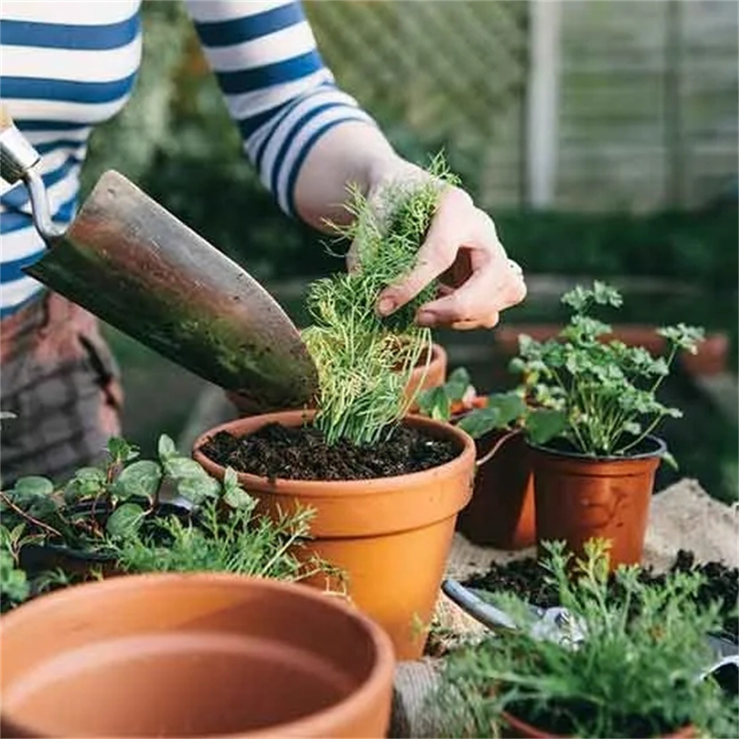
In actual size, not how it looks in the picture, is the terracotta pot rim at pixel (x=339, y=485) or the potted herb at pixel (x=366, y=430) bigger?
the potted herb
Can I get the width of the dill plant at pixel (x=355, y=324)? I need it in centimeters. A rough figure will do.
about 8 cm
The dill plant at pixel (x=355, y=324): how long? I need it in centimeters. A rough figure will do.
about 19 cm
Planning a pinch grasp on the terracotta pot at pixel (x=374, y=527): how wide is it? I need it in centimeters. A rough figure will do.
about 15 cm
Is the potted herb at pixel (x=366, y=430) more than 10 cm in width?
yes
